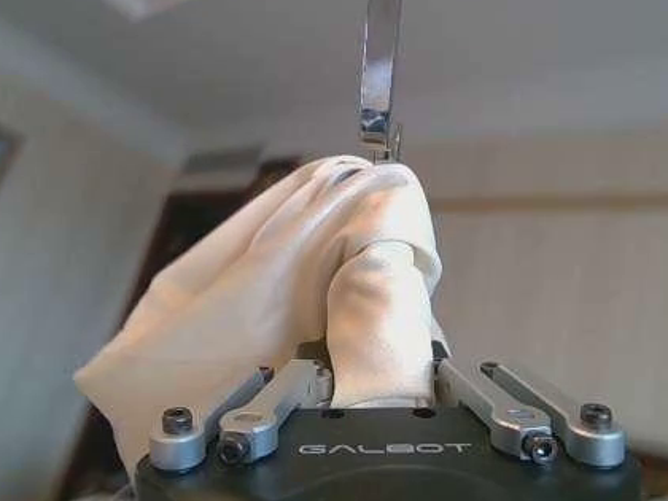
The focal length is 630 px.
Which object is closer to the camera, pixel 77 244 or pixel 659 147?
pixel 659 147

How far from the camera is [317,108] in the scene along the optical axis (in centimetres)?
329.3

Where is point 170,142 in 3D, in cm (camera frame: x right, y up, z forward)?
(-107.0, 71.3, 407.5)

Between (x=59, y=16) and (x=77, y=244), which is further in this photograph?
(x=77, y=244)

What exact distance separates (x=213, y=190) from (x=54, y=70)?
1.12 metres

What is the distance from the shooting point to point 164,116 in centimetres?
392.9

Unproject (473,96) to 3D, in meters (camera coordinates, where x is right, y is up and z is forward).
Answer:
(0.608, 0.677, 2.706)

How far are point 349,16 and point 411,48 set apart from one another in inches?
11.44

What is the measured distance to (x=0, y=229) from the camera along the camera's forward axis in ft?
11.01

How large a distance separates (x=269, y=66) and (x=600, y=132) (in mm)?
1531

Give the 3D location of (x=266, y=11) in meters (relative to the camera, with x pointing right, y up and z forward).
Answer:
(-0.281, 0.990, 2.538)

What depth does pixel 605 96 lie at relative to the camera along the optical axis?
2.31m

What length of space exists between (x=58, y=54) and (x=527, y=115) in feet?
8.46

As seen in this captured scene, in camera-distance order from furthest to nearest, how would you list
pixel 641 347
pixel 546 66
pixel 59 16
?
pixel 59 16
pixel 546 66
pixel 641 347

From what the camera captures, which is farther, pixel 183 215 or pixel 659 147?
pixel 183 215

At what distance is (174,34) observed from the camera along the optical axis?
2.91 m

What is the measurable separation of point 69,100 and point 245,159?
3.563 feet

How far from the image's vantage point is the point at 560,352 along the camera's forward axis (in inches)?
81.71

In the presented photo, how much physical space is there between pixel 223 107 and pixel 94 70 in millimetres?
762

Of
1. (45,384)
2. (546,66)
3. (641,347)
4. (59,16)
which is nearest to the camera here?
(641,347)

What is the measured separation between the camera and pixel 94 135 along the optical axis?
3718mm

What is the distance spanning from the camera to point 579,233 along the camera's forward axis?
2.19 m

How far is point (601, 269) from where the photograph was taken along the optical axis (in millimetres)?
2090
